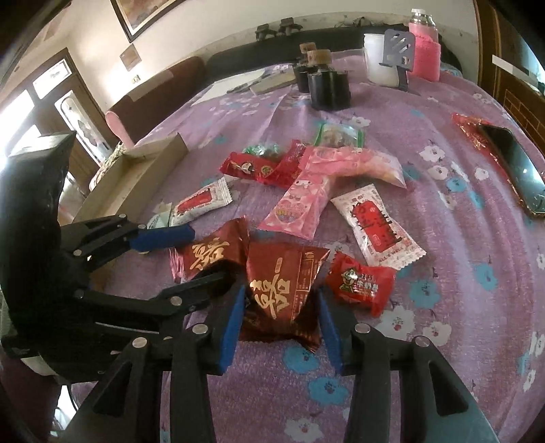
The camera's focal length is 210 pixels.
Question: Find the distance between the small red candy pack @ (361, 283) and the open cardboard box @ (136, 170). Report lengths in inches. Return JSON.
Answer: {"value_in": 16}

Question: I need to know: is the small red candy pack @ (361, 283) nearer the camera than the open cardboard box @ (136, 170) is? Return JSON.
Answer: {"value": true}

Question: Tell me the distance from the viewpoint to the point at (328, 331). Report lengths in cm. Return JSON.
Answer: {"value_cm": 8}

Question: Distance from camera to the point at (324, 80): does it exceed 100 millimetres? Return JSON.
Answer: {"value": true}

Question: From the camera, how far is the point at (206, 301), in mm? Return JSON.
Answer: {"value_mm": 119}

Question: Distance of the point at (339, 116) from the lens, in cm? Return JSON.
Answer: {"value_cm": 23}

